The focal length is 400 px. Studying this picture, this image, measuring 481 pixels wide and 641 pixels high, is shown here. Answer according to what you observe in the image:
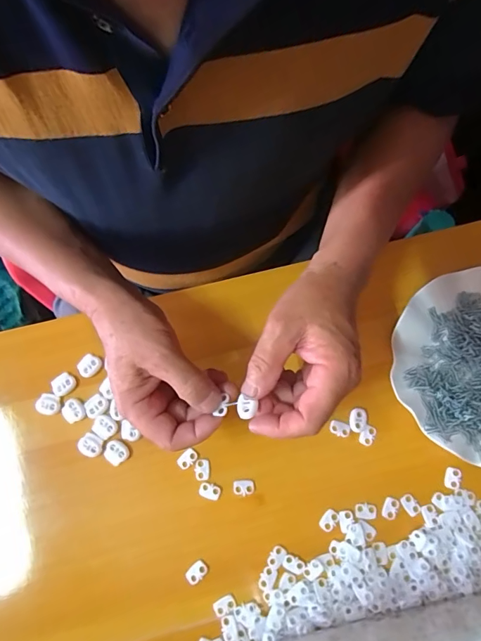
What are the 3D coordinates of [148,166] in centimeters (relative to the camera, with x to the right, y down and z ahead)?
(-6.2, -10.4, 27.2)

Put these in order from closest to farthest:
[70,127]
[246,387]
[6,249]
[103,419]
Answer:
[70,127] < [246,387] < [6,249] < [103,419]

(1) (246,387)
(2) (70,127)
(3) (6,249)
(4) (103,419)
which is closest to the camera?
(2) (70,127)

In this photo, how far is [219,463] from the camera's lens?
1.248 ft

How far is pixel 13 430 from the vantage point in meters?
0.418

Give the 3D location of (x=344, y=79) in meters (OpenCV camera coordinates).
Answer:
(0.063, -0.147, 0.247)

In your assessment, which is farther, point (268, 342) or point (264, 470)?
point (264, 470)

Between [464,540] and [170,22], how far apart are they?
44.1 centimetres

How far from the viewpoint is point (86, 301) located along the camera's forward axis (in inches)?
12.71

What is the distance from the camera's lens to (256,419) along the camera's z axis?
11.26 inches

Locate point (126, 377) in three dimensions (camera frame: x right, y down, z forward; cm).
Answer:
(-8.4, 4.2, 30.0)

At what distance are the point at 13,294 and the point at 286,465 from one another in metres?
0.546

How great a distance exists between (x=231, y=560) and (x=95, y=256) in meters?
0.294

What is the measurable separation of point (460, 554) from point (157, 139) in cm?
41.2

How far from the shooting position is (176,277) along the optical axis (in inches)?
16.13

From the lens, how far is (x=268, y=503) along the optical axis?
0.372 metres

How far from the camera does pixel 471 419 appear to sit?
371mm

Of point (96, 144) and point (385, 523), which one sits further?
point (385, 523)

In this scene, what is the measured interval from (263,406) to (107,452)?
0.551 ft

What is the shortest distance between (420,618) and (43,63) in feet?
1.568

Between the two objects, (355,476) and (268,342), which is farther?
(355,476)

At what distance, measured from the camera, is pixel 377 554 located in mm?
357

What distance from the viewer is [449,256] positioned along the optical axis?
419 mm
